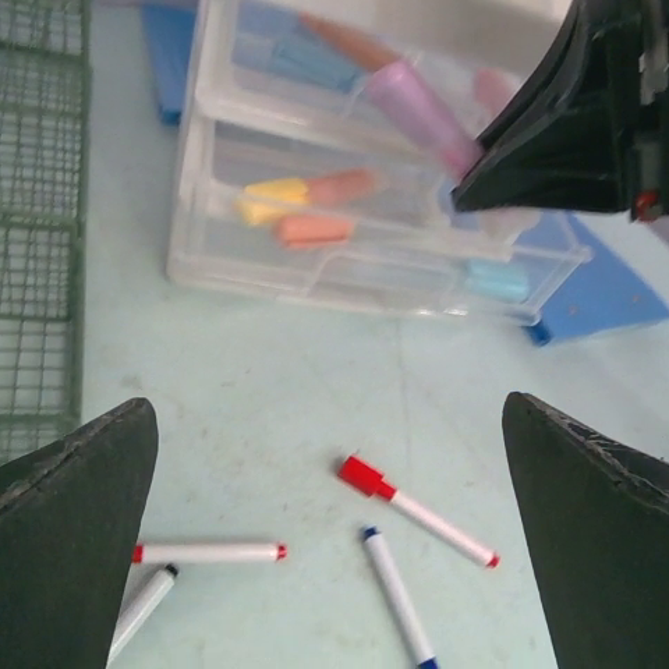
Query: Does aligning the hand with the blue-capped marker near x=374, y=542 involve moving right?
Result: yes
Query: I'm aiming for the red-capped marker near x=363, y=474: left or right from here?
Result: right
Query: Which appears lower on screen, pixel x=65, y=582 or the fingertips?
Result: pixel x=65, y=582
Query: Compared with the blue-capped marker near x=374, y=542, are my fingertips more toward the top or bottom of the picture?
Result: top
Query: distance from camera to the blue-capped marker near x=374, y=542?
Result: around 32.8 cm
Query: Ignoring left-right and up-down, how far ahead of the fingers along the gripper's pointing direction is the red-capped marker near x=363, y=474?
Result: around 7.9 cm
